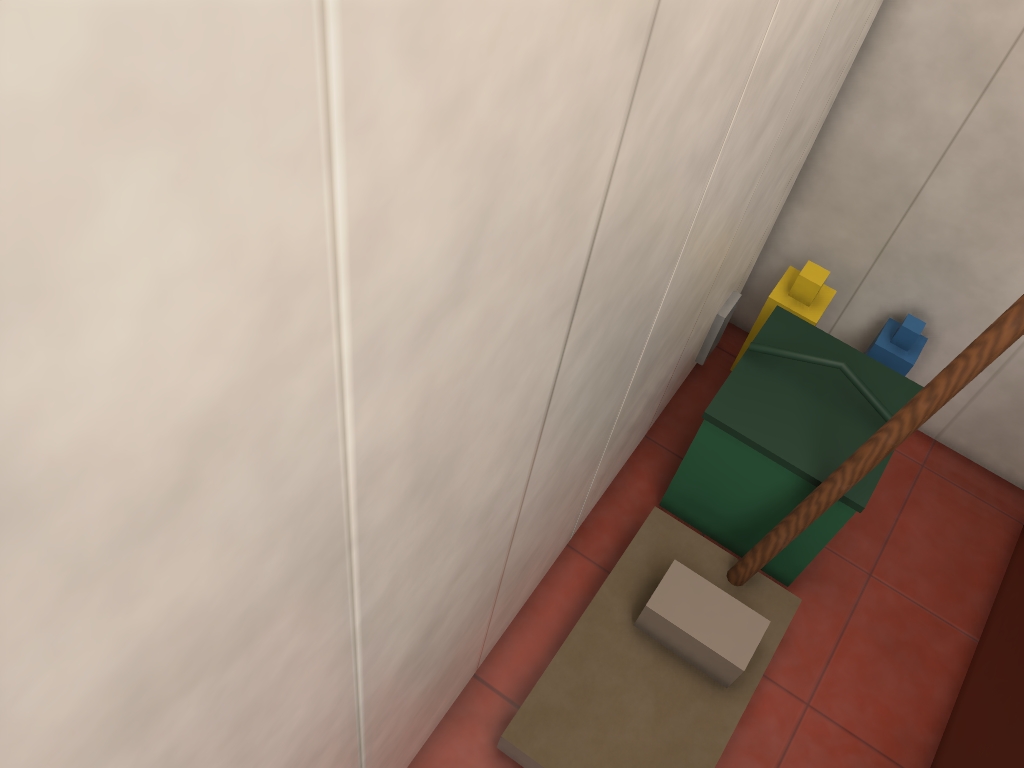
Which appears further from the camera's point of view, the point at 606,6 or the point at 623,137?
the point at 623,137

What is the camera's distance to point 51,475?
0.317 meters

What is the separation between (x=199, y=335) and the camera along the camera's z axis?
348mm

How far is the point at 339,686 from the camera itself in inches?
32.80

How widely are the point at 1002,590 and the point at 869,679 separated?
1.113 feet

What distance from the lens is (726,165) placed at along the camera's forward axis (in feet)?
3.563

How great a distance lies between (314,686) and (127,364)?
0.504 metres

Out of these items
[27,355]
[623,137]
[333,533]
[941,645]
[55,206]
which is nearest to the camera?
[55,206]

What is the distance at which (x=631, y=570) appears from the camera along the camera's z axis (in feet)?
5.502

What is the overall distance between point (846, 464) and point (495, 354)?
901mm

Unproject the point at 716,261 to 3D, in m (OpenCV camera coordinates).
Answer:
(0.309, -0.185, 1.454)

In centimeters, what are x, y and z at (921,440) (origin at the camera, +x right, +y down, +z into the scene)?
(86.0, 11.9, 202.0)

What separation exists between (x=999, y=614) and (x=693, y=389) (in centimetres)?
70.6

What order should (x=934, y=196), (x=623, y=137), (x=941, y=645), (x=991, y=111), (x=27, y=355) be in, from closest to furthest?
1. (x=27, y=355)
2. (x=623, y=137)
3. (x=991, y=111)
4. (x=934, y=196)
5. (x=941, y=645)

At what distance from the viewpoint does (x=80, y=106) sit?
244 millimetres

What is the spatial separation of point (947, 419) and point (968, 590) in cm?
34.9

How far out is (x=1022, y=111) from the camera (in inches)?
58.11

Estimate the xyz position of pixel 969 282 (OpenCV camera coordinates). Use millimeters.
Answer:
(822, -182, 1728)

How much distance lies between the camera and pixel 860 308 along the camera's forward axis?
75.10 inches

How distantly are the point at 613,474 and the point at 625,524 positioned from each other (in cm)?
9.7

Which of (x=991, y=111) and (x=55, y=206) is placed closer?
(x=55, y=206)

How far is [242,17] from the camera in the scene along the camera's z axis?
0.912 feet

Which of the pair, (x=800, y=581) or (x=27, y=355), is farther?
(x=800, y=581)
